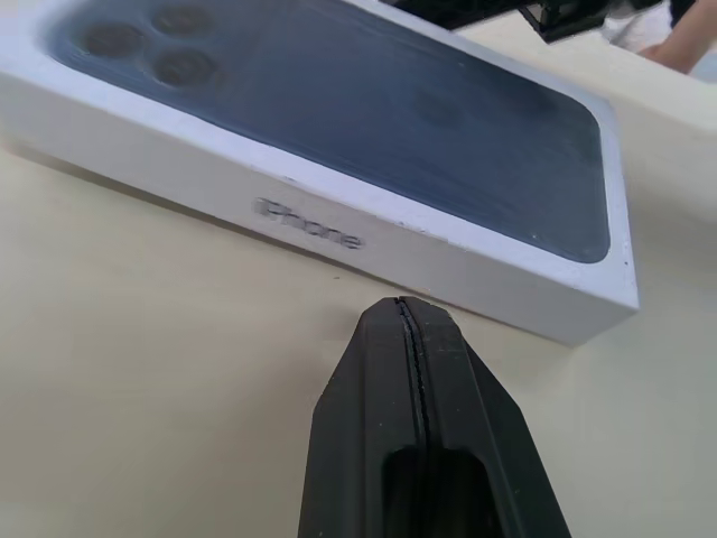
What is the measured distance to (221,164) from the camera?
0.097 meters

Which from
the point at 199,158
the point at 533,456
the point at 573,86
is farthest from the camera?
the point at 573,86

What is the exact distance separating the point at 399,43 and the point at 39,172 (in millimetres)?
113

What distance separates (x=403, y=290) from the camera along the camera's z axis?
0.398 ft

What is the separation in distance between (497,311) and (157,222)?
9.7 centimetres

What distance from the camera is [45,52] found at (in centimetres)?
9.9

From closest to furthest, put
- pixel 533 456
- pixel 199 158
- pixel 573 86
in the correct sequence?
1. pixel 533 456
2. pixel 199 158
3. pixel 573 86

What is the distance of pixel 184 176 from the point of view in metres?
0.103

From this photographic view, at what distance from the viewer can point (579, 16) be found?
0.167 meters

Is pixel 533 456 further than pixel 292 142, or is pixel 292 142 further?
pixel 292 142

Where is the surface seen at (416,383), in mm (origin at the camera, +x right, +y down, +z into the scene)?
(8, 16, 65)

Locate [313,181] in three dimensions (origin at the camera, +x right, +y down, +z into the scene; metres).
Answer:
(-0.010, -0.020, 0.098)

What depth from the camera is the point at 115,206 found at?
119 mm

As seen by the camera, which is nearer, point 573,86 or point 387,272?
point 387,272

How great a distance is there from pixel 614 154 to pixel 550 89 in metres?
0.032

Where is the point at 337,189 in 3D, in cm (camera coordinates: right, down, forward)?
(-0.5, -1.8, 9.8)

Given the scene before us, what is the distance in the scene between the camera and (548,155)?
5.23 inches

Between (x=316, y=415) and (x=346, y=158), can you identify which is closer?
(x=316, y=415)

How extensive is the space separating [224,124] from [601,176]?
11.2 centimetres

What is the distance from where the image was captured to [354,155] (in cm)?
10.6

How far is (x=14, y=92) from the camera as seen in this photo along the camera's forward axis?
3.79 inches

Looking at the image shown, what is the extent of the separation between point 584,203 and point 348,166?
2.78 inches
